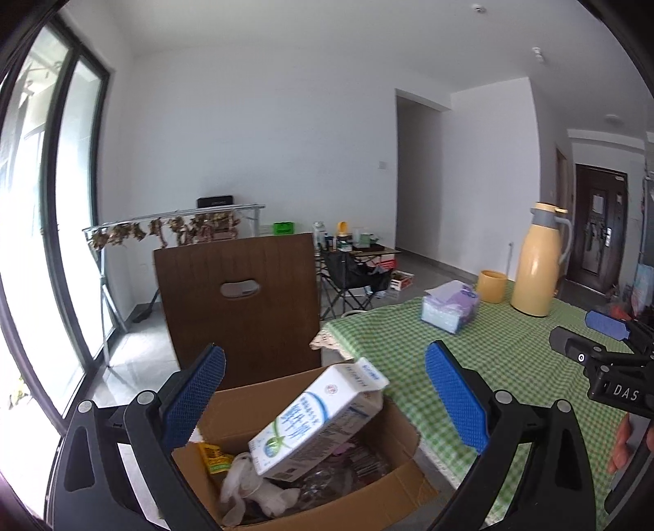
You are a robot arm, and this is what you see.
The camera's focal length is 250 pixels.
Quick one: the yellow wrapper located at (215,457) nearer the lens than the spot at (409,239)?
Yep
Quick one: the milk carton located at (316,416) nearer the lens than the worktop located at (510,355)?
Yep
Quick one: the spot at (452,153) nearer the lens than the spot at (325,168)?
Nope
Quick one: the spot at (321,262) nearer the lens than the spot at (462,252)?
Yep
